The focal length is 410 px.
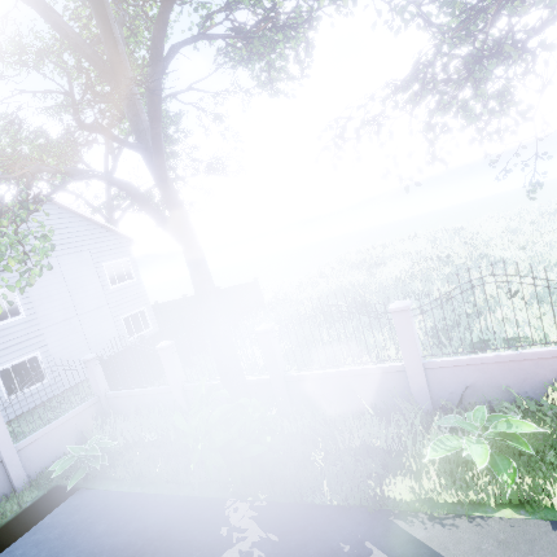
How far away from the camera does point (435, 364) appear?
877cm

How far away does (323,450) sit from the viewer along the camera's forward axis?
876 centimetres

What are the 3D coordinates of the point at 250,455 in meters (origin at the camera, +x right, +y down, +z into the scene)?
(-0.52, 3.20, 7.33)

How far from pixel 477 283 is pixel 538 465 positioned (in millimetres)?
11573

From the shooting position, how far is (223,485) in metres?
8.39

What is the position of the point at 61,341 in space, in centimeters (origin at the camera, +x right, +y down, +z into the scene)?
(-1011, 295, 1859)

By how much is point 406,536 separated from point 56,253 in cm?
1895

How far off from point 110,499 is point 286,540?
477 cm

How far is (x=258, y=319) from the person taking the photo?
20435 mm

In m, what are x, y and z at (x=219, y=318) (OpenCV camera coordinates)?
(-1.44, 0.97, 9.82)

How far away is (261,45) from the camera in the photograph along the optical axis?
9.86m

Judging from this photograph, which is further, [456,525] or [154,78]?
[154,78]

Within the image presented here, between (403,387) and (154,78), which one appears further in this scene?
(403,387)

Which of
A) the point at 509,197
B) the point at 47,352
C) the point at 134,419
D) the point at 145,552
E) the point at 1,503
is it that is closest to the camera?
the point at 145,552

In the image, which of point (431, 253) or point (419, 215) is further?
point (419, 215)

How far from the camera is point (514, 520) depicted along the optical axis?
19.1 ft

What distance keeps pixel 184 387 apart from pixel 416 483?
269 inches

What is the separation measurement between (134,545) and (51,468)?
4.55m

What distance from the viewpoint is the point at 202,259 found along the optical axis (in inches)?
385

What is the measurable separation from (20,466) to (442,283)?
17.4 m

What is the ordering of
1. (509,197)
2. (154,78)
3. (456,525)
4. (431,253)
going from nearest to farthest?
(456,525), (154,78), (431,253), (509,197)

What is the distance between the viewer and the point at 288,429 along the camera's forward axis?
9786 millimetres

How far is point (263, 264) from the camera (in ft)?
212
